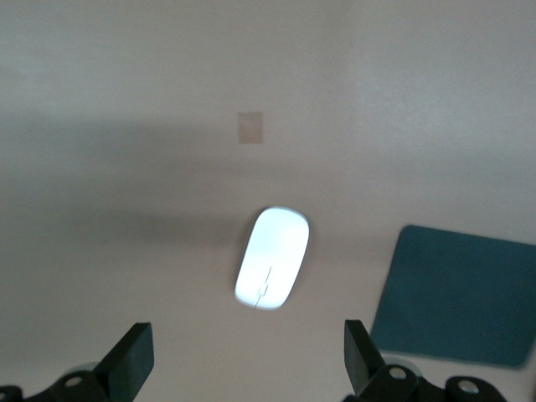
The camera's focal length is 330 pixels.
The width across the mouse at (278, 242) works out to 60 mm.
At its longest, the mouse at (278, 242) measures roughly 116 mm.
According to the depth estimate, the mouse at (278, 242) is 337 mm from the camera.
